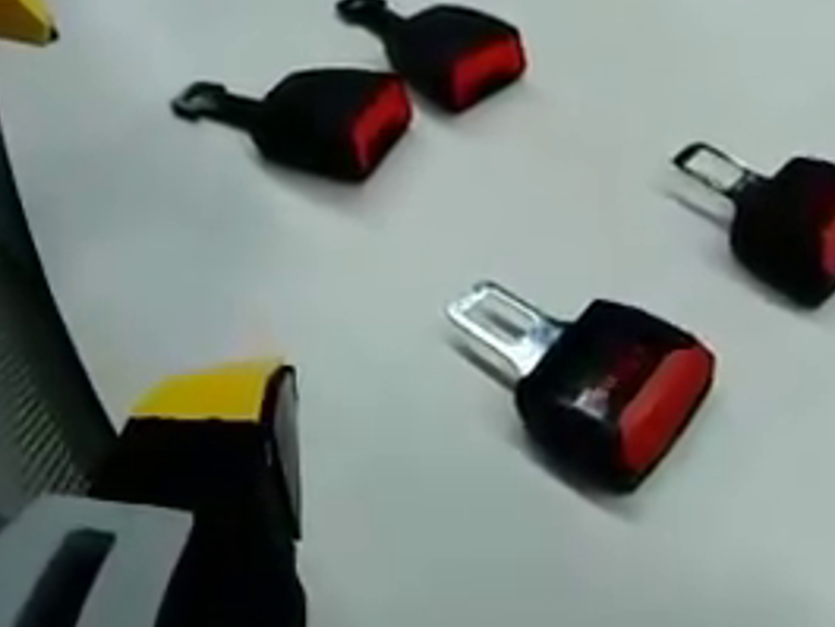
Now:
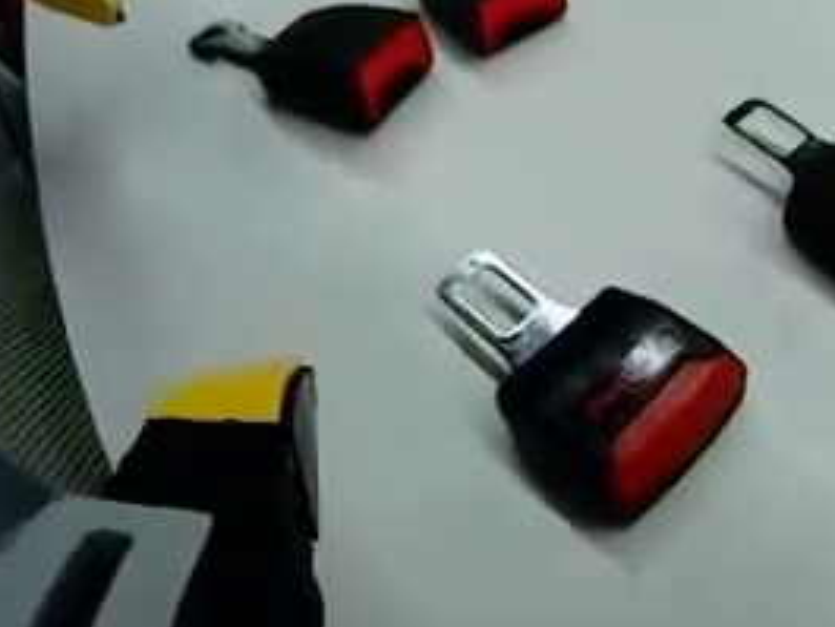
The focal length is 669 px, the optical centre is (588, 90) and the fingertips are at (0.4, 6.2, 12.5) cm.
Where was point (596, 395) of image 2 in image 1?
[599, 384]
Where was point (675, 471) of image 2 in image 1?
[666, 443]
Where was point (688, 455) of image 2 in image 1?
[675, 430]
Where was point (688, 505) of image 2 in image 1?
[675, 472]
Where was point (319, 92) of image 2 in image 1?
[314, 148]
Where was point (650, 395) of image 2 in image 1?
[643, 382]
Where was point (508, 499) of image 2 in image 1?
[525, 479]
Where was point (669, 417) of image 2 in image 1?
[659, 399]
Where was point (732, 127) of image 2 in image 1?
[680, 167]
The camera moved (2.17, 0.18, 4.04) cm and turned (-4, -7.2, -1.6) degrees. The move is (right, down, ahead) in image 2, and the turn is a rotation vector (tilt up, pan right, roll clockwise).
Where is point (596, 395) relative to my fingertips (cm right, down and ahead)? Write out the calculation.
In image 1: (599, 384)
Lens distortion: significant, but it mostly cancels in the depth
With the camera's turn undone = (599, 384) rotated by (4, 7.2, 1.6) degrees = (675, 334)
Disparity in x = 675 - 596 = 79 px
Pixels from centre = 675 - 588 = 87 px
Depth = (focal length · move right - pixels from centre · move ahead) / disparity = (669 · 2.17 - 87 · 4.04) / 79 = (1451.73 - 351.48) / 79 = 1100.25 / 79 = 13.9 cm
Right of the camera ≈ 0.2 cm
Down from the camera ≈ 6.9 cm
Offset = (right, down, depth) - fingertips = (0.2, 6.9, 13.9) - (0.4, 6.2, 12.5) = (-0.2, 0.7, 1.4) cm
Between the fingers? maybe
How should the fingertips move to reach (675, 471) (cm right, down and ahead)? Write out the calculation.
In image 1: (666, 443)
Lens distortion: significant, but it mostly cancels in the depth
With the camera's turn undone = (666, 443) rotated by (4, 7.2, 1.6) degrees = (740, 395)
Disparity in y = 395 - 471 = -76 px
Pixels from centre = 395 - 90 = 305 px
Depth = (focal length · move down - pixels from centre · move ahead) / disparity = (669 · 0.18 - 305 · 4.04) / (-76) = (120.42 - 1232.2) / (-76) = -1111.78 / (-76) = 14.6 cm
Right of the camera ≈ 2.2 cm
Down from the camera ≈ 9.5 cm
Offset = (right, down, depth) - fingertips = (2.2, 9.5, 14.6) - (0.4, 6.2, 12.5) = (1.8, 3.3, 2.1) cm
Between the fingers? no
